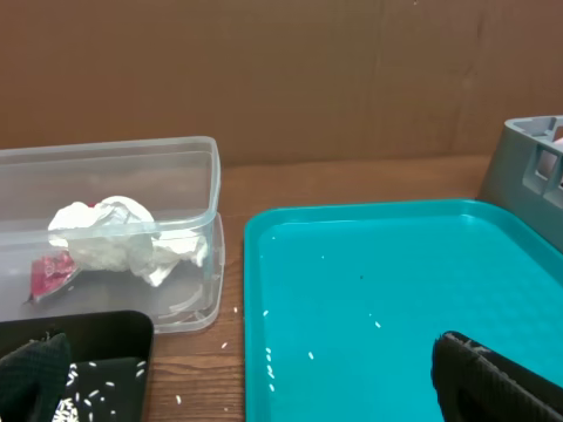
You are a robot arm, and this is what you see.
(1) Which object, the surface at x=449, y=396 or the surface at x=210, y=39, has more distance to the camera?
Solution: surface at x=210, y=39
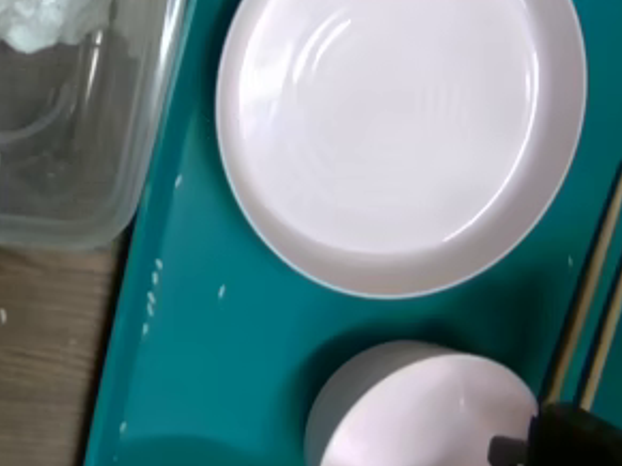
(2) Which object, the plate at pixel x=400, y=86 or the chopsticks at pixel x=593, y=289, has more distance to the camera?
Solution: chopsticks
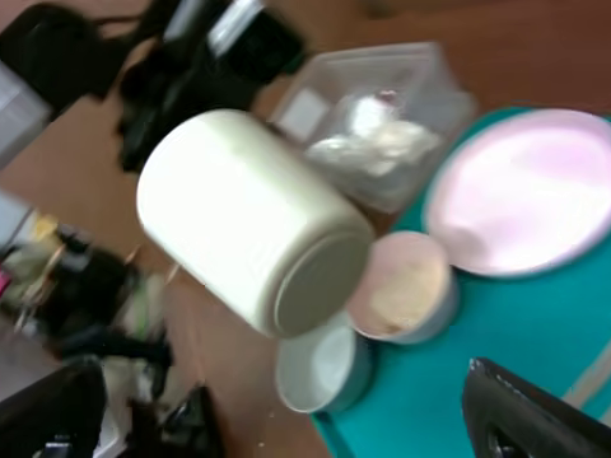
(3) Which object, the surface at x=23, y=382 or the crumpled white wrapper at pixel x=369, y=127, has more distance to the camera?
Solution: crumpled white wrapper at pixel x=369, y=127
